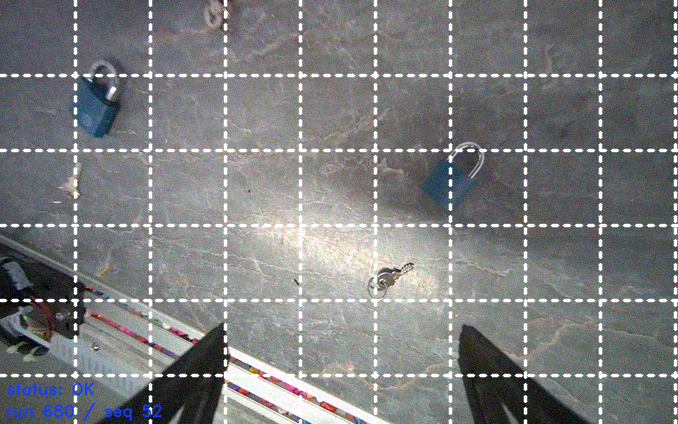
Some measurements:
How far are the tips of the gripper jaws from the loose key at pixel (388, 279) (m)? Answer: approximately 0.098 meters
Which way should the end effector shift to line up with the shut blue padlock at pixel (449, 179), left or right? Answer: right
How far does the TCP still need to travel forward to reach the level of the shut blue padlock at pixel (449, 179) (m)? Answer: approximately 0.082 meters
